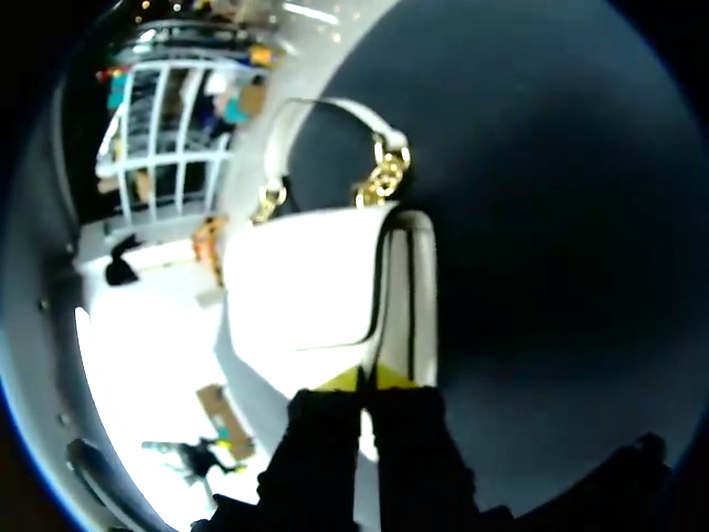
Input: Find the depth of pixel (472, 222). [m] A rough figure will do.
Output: 0.1 m
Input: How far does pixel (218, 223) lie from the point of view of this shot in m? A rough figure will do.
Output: 2.7 m
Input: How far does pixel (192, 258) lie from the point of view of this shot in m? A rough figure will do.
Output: 2.7 m
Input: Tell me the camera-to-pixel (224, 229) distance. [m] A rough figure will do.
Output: 2.7 m
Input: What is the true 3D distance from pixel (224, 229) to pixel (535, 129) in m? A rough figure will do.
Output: 3.4 m
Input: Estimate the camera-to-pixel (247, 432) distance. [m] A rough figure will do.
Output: 1.9 m
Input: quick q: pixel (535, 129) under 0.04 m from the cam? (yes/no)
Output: no
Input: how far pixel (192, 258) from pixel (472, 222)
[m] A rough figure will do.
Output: 3.6 m
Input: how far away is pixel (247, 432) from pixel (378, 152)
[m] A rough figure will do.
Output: 2.8 m
